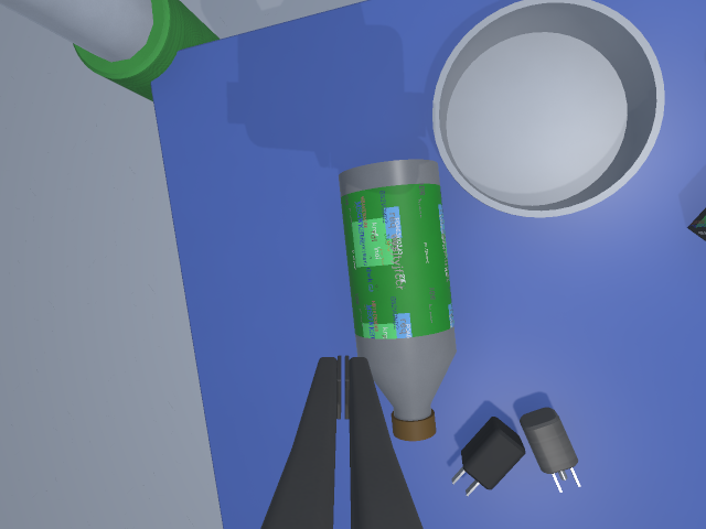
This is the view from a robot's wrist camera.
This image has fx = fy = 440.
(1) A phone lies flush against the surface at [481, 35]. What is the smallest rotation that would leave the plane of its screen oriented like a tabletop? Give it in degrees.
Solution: 79
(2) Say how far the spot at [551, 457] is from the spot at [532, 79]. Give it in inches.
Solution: 10.3
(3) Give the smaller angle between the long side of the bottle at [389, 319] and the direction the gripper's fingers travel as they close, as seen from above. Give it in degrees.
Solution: 83
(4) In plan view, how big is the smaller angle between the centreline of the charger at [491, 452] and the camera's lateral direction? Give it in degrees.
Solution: 52
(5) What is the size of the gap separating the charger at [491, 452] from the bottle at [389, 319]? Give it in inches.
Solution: 1.3
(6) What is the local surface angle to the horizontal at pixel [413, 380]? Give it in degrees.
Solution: 32
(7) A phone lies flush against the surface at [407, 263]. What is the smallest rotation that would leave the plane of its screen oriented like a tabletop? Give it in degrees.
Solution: 16
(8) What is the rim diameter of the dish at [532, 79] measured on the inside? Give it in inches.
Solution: 5.2
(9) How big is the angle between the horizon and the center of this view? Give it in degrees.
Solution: 79
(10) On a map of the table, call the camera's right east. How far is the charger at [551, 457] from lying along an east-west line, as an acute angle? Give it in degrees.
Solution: 66
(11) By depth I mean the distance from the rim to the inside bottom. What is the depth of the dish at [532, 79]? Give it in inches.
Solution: 1.1
